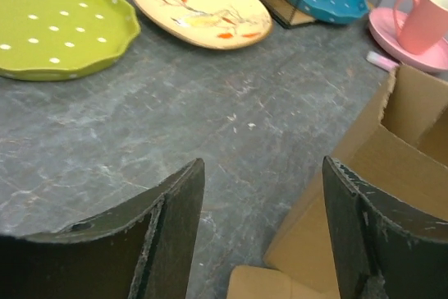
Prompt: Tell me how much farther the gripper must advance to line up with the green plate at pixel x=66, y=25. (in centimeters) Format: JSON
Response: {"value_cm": 24.6}

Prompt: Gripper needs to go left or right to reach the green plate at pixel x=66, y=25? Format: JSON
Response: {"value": "left"}

